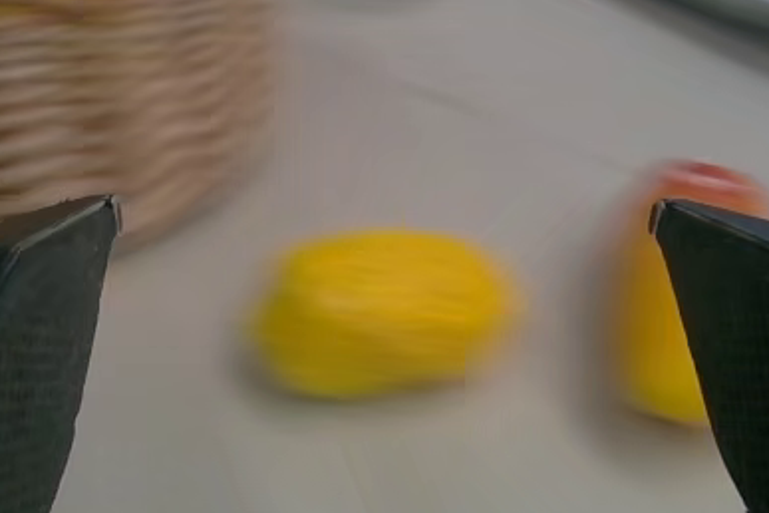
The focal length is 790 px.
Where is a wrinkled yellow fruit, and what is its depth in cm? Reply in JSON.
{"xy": [370, 313], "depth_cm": 22.2}
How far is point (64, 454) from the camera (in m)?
0.084
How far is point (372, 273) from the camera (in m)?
0.231
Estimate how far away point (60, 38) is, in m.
0.225
